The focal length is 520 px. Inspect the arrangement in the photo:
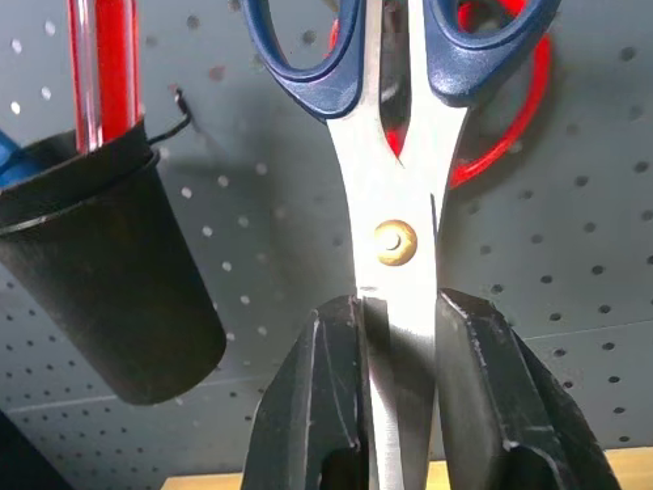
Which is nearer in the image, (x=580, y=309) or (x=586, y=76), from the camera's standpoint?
(x=586, y=76)

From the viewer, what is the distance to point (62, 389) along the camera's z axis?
1.403 ft

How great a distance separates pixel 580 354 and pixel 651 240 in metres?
0.076

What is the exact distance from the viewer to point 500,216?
248 millimetres

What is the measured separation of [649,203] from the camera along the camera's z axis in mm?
225

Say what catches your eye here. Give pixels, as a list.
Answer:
- blue-handled scissors (398, 108)

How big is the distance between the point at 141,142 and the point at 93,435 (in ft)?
1.148

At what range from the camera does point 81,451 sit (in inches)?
18.57

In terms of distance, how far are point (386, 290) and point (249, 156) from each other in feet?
0.596

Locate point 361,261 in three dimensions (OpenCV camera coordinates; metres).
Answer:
(0.007, 0.003, 0.105)

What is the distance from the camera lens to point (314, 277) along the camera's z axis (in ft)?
0.976

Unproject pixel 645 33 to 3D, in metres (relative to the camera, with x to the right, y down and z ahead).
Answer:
(0.124, -0.082, 0.195)

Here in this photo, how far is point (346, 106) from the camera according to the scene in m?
0.107

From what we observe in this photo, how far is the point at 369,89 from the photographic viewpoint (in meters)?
0.107

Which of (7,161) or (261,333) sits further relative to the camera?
(261,333)

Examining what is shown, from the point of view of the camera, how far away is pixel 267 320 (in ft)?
1.068

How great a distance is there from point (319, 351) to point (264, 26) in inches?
2.94

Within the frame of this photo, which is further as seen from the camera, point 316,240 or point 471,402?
point 316,240
